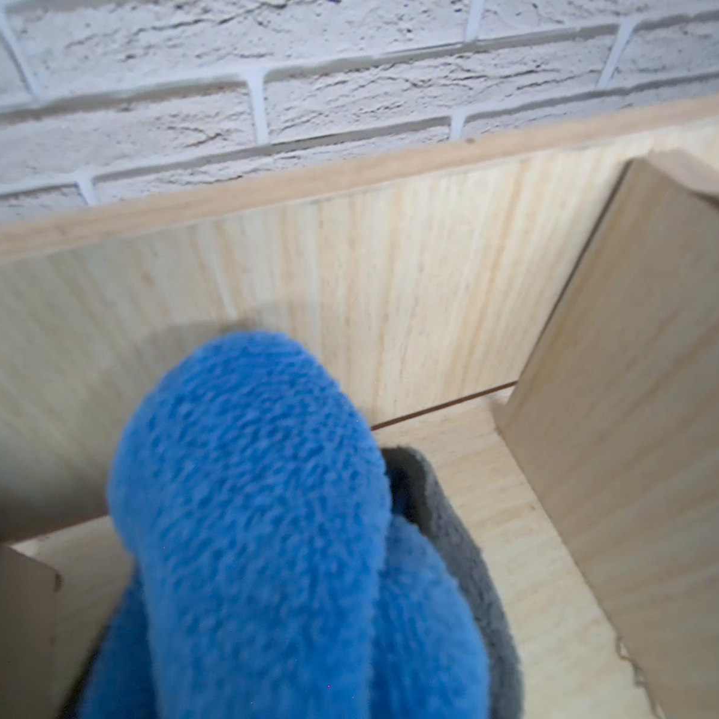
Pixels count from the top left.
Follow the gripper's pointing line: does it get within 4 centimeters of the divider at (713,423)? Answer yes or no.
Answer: no
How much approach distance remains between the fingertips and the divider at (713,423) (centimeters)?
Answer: 1.1
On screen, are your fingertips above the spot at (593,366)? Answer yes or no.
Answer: no
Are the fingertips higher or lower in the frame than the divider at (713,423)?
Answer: lower
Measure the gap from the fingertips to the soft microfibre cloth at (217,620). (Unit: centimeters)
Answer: 5.2
